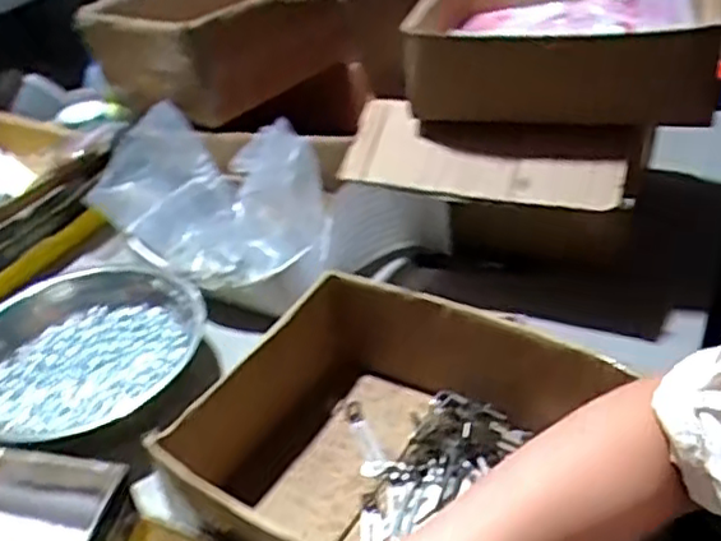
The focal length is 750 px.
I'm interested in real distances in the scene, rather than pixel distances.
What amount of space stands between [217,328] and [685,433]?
1.823 ft

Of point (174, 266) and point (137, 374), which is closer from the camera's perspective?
point (137, 374)

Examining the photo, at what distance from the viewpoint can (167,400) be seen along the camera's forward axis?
2.437 feet

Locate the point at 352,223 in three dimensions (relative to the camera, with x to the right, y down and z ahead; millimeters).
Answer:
(-9, -57, 927)

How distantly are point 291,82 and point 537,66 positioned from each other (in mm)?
528

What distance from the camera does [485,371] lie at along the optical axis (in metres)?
0.66

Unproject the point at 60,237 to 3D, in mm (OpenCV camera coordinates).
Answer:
(-380, -41, 955)

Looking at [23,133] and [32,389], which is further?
[23,133]

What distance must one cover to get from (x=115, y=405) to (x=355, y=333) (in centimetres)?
24.5

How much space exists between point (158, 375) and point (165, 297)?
93 mm

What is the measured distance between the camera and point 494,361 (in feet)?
2.13

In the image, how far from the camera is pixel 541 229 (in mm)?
801

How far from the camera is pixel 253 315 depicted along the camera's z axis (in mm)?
852

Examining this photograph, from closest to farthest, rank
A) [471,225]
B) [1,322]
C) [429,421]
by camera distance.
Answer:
[429,421], [1,322], [471,225]

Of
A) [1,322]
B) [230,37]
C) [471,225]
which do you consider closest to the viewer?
[1,322]

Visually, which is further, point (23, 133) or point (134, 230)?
point (23, 133)

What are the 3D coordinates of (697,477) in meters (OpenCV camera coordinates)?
(0.169, 0.104, 0.378)

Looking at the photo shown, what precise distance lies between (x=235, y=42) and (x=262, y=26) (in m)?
0.10

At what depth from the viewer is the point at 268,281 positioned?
0.84 m

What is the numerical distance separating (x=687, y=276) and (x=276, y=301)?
52.7cm

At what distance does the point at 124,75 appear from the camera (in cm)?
95.4

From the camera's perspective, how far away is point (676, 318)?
0.78 m

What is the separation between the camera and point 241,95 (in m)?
1.25
